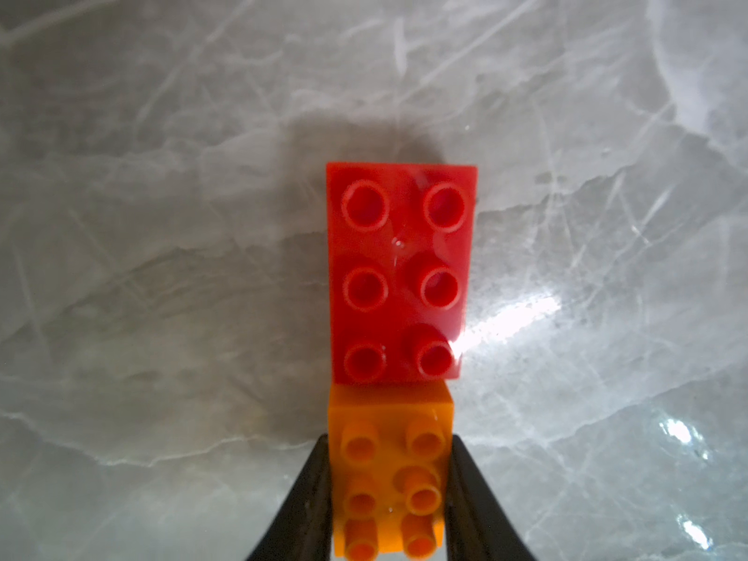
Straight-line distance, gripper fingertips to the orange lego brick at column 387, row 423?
2.4 cm
